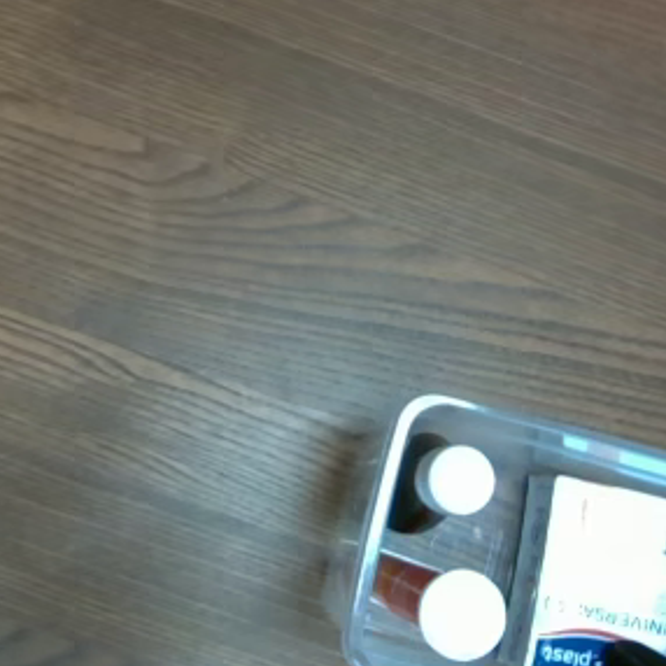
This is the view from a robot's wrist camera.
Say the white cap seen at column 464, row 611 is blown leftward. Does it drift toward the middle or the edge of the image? The middle.
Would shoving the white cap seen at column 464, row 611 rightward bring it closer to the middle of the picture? No.
